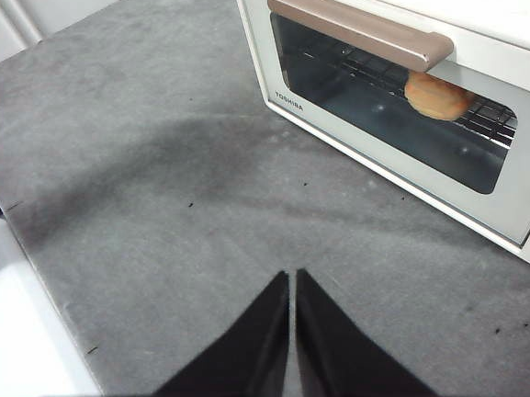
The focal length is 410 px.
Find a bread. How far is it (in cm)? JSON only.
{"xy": [441, 100], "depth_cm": 30.8}
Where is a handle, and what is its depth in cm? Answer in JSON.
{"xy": [416, 50], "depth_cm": 23.2}
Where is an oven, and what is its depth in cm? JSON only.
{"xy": [343, 57], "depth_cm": 49.3}
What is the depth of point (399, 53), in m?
0.238
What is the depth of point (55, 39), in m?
0.709
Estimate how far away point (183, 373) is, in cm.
7.3
